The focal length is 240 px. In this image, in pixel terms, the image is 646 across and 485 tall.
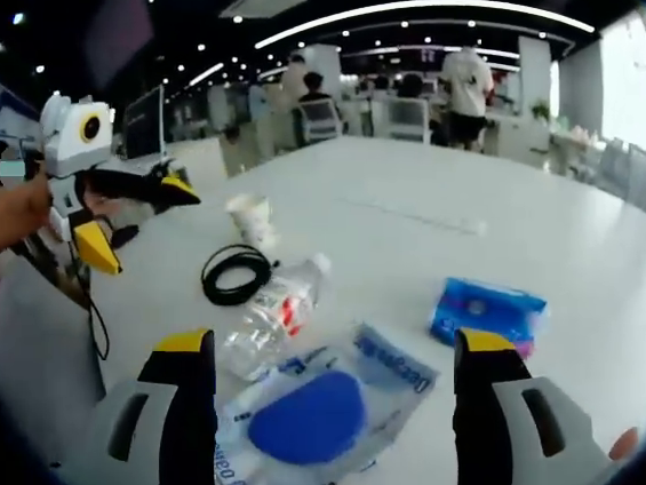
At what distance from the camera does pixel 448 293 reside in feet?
0.763

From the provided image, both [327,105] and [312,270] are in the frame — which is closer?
[312,270]

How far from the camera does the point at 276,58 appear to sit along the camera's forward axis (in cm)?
430.1

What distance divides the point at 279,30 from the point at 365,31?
1.820m

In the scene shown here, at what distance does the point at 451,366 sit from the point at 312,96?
290.9 centimetres

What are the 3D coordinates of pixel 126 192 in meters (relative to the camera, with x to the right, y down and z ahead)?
(-0.207, -0.048, 0.188)

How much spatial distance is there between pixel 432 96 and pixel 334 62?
103.54 inches

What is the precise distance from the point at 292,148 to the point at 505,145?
10.641ft

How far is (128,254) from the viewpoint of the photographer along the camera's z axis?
0.440 m

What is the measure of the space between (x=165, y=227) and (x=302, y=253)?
40.6cm

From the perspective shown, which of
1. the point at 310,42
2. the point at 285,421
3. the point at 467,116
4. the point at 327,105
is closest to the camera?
the point at 285,421

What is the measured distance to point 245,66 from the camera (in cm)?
419.4

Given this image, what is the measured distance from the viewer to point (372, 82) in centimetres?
291.4

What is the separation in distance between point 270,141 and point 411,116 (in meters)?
2.592

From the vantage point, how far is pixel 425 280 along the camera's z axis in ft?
0.978

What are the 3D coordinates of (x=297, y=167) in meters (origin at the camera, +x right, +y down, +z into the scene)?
(-0.084, -0.246, 0.770)

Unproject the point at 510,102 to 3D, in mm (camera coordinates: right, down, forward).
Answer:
(3834, -2805, 3214)

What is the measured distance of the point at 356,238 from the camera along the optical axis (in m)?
0.399

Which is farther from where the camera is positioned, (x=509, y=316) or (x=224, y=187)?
(x=224, y=187)

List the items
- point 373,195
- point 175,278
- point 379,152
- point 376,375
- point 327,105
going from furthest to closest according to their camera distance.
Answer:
point 327,105
point 379,152
point 373,195
point 175,278
point 376,375

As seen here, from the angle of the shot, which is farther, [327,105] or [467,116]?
[327,105]

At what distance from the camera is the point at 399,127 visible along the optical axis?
2.211 meters

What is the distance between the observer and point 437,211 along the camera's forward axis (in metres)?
0.442
